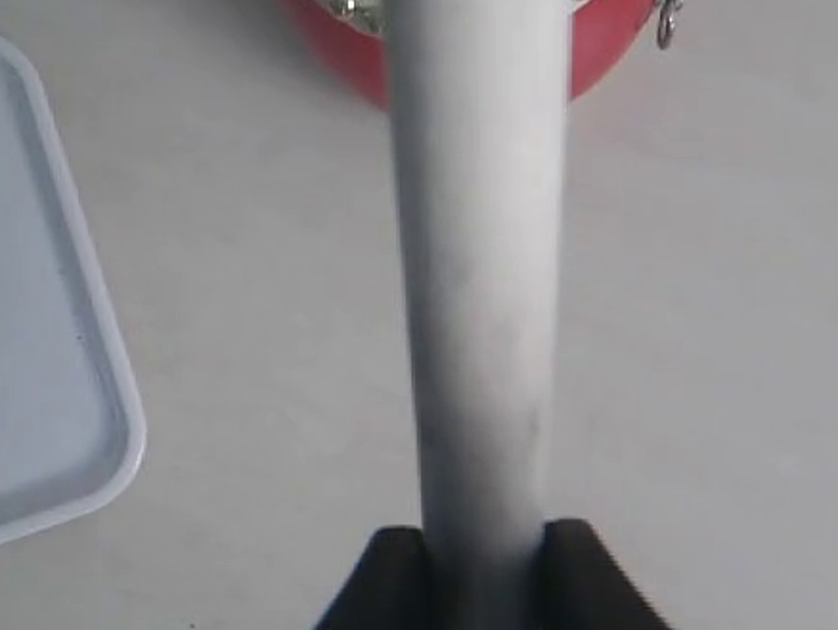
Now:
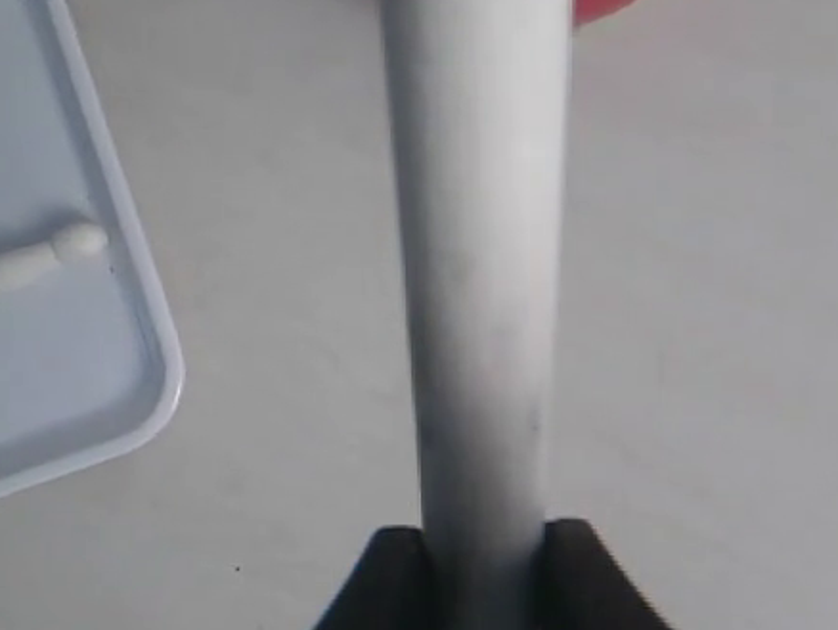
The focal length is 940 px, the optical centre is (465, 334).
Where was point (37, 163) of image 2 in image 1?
[10, 238]
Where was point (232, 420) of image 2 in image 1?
[191, 481]
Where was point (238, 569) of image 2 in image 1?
[193, 626]
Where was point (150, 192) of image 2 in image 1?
[118, 265]
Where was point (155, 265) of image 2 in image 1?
[121, 333]
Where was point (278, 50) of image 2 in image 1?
[243, 137]
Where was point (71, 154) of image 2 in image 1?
[44, 229]
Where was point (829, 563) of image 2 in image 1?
[749, 611]
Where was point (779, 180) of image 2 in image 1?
[697, 260]
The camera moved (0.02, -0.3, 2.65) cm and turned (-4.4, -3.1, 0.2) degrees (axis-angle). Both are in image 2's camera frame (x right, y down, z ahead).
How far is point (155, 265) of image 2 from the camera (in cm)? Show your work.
In image 1: (121, 333)
Lens distortion: small
With the camera's turn undone = (121, 333) rotated by (4.4, 3.1, -0.2) degrees = (177, 262)
Parallax in x = 177 - 155 = 22 px
Pixels from centre = 177 - 465 = -288 px
Depth = (focal length * move right - pixels from centre * move ahead) / parallax = (940 * 0.02 - (-288) * 2.65) / 22 = (18.8 - (-763.2)) / 22 = 782 / 22 = 35.5 cm
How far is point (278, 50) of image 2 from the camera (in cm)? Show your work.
In image 1: (243, 137)
Lens distortion: small
With the camera's turn undone = (243, 137) rotated by (4.4, 3.1, -0.2) degrees = (292, 64)
Parallax in x = 292 - 278 = 14 px
Pixels from centre = 292 - 465 = -173 px
Depth = (focal length * move right - pixels from centre * move ahead) / parallax = (940 * 0.02 - (-173) * 2.65) / 14 = (18.8 - (-458.45)) / 14 = 477.25 / 14 = 34.1 cm
